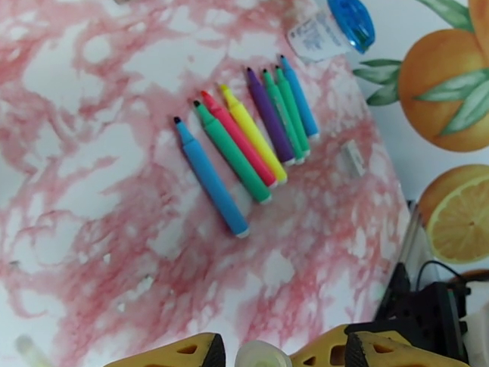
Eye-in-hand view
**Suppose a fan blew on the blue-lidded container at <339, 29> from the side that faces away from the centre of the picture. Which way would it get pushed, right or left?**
left

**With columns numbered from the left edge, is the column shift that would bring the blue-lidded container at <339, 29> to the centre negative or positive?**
negative

